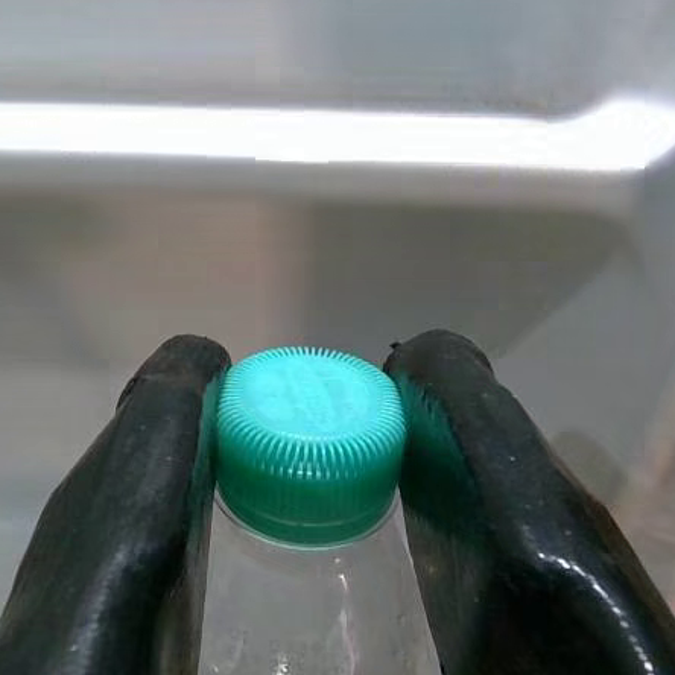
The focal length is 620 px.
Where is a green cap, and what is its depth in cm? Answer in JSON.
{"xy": [310, 418], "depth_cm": 8.3}
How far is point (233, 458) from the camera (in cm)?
8.3
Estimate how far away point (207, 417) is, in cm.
8.0
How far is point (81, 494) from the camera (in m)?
0.062
